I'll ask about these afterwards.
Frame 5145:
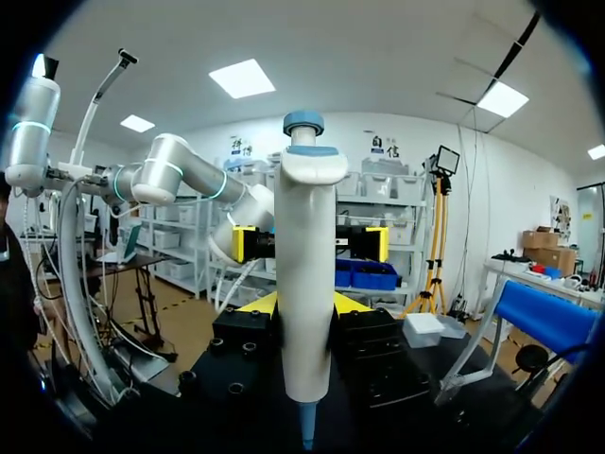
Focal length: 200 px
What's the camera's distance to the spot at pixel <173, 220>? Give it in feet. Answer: 8.5 feet
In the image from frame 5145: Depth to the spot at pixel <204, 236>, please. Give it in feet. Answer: 8.2 feet
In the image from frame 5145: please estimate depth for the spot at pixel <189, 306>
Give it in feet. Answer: 6.3 feet
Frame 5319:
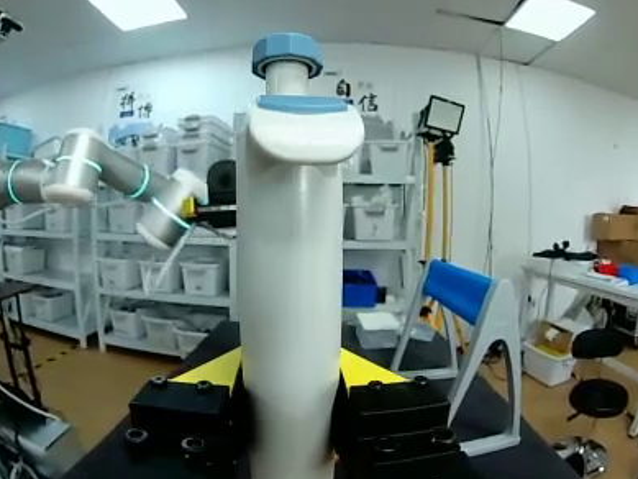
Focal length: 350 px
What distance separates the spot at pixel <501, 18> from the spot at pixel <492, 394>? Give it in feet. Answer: 8.7 feet
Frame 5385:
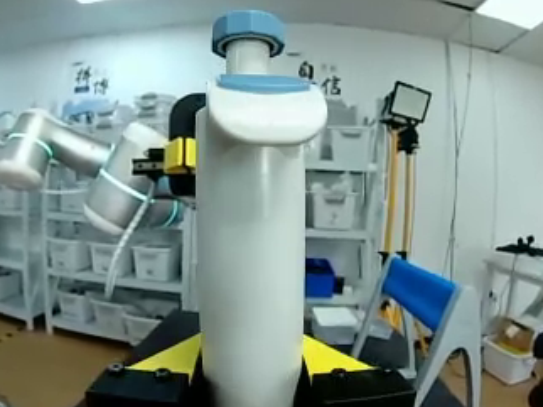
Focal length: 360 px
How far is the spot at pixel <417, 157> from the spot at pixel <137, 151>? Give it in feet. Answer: 8.6 feet
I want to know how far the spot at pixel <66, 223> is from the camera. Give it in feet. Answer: 8.8 feet
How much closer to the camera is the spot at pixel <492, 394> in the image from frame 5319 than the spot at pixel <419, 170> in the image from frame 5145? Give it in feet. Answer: 5.1 feet
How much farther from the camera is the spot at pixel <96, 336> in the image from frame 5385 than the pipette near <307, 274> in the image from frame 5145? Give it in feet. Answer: 7.5 feet
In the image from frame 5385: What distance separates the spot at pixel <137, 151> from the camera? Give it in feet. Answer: 1.7 feet
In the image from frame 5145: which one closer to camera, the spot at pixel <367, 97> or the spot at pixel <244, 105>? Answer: The spot at pixel <367, 97>
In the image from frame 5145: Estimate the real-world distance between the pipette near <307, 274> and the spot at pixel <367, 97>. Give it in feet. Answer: 8.3 feet
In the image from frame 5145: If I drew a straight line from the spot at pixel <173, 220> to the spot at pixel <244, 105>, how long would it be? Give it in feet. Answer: 6.6 feet
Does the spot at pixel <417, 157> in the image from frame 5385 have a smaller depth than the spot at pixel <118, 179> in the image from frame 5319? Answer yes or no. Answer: No
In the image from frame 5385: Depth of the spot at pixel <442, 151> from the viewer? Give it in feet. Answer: 8.9 feet
